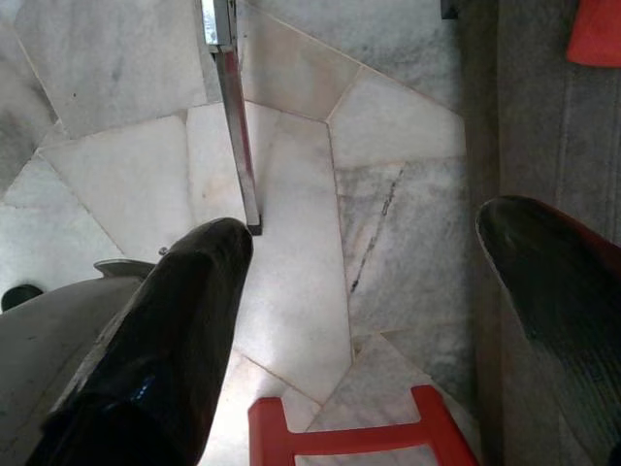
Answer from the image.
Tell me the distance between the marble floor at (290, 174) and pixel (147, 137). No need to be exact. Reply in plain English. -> Best guess: 9 inches.
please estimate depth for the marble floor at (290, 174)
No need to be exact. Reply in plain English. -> I'd say 25 inches.
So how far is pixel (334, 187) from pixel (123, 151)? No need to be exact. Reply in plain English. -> Looks like 13 inches.
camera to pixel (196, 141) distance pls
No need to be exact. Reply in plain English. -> Pixel (196, 141) sits about 24 inches away.
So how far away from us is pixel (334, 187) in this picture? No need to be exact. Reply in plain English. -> It's about 25 inches away.
